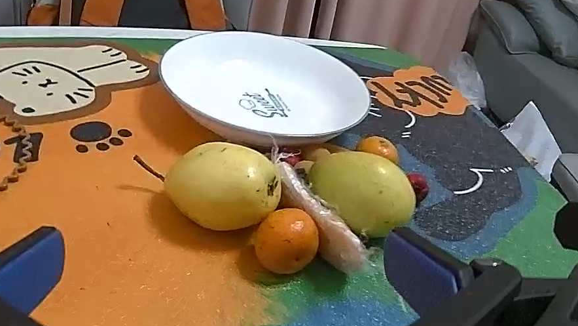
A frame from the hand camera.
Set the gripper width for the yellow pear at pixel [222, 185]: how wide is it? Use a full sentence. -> The physical width of the yellow pear at pixel [222, 185] comes out to 0.06 m.
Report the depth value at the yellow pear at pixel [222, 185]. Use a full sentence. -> Seen from the camera, the yellow pear at pixel [222, 185] lies at a depth of 0.31 m.
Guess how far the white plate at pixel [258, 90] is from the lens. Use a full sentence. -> The range from the camera to the white plate at pixel [258, 90] is 0.51 m.
